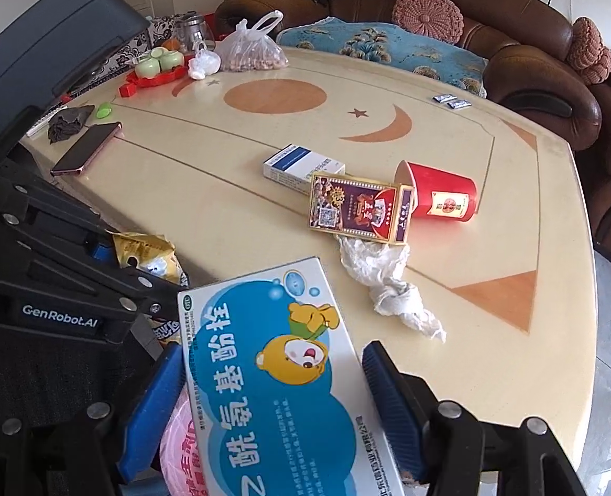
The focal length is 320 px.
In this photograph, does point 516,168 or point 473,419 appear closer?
point 473,419

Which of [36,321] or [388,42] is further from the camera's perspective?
[388,42]

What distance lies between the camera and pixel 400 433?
0.250 ft

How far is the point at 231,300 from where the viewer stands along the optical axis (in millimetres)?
120

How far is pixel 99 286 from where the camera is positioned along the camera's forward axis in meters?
0.09

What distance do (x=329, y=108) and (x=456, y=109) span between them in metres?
0.30

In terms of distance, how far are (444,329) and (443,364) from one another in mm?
35

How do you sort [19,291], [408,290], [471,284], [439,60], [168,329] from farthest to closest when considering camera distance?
[439,60]
[471,284]
[408,290]
[168,329]
[19,291]

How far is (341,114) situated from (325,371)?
523 mm

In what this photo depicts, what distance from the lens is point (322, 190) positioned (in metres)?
0.32

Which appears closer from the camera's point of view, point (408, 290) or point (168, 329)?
point (168, 329)

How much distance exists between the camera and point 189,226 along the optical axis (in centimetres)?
35.0

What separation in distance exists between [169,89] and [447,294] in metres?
0.73

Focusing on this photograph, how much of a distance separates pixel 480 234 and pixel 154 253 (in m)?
0.36

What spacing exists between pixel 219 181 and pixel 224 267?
145mm

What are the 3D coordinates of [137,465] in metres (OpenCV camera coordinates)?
(-0.041, 0.055, 0.059)

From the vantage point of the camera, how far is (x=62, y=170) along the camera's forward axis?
41.5 cm

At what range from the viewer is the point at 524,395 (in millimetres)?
224

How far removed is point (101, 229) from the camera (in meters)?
0.14

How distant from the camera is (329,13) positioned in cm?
152.6

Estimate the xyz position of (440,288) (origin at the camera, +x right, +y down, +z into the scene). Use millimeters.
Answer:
(137, 39, 302)

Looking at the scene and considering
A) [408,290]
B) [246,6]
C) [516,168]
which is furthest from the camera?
[246,6]

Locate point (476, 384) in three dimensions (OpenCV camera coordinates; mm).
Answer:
(153, 116, 236)
